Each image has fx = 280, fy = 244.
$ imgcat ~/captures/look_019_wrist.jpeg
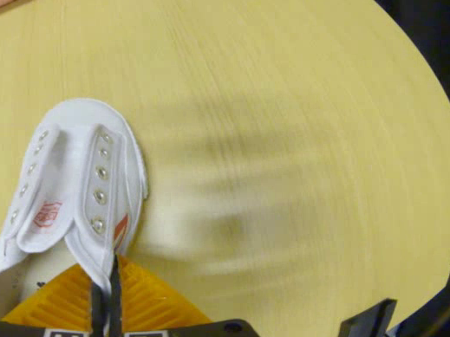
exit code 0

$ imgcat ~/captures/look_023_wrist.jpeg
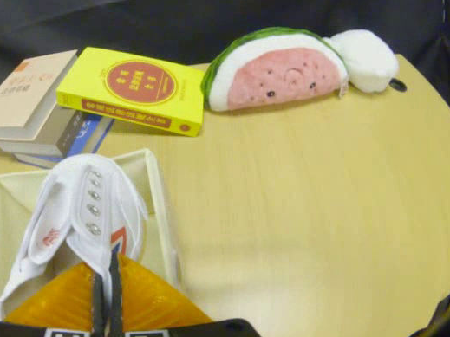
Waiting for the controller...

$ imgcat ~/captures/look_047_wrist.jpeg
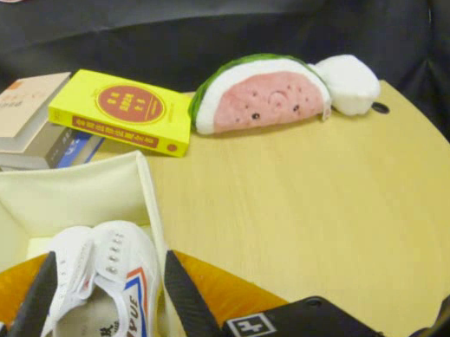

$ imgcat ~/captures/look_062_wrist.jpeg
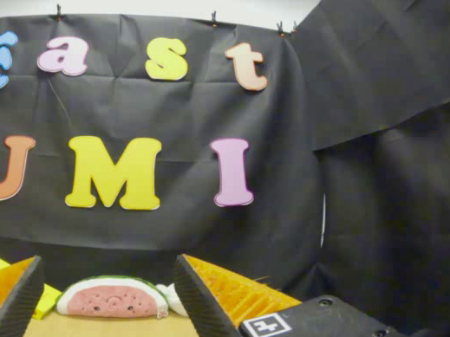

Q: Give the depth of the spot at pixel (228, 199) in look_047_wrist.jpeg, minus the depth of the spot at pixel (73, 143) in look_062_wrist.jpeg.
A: -51.5 cm
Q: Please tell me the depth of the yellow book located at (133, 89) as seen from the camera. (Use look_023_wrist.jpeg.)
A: 44.2 cm
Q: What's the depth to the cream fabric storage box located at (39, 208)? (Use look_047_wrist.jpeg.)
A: 27.0 cm
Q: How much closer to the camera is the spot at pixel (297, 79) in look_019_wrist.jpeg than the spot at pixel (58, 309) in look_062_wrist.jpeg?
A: 30.4 cm
